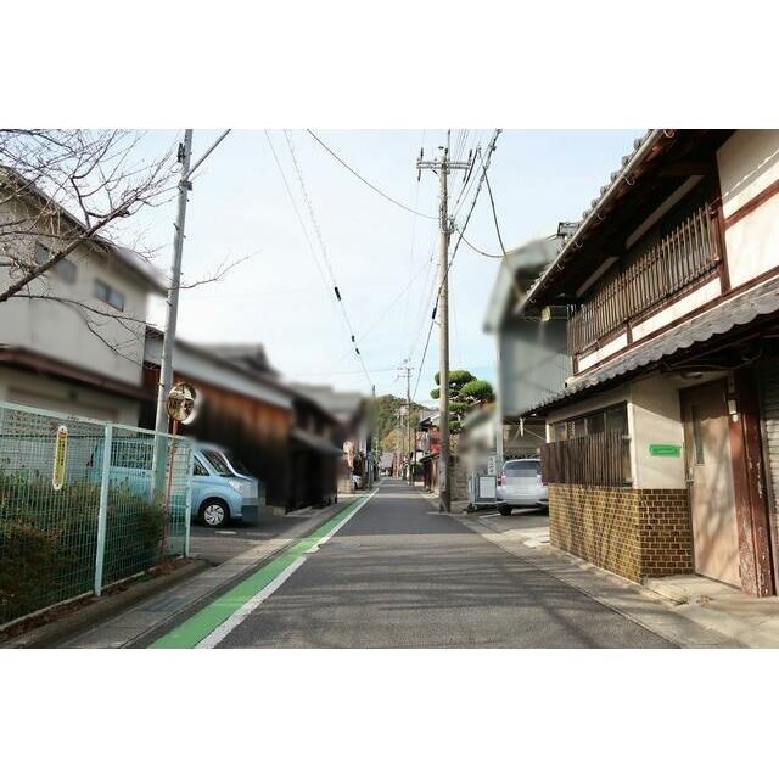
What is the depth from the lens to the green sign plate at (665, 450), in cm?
689.5
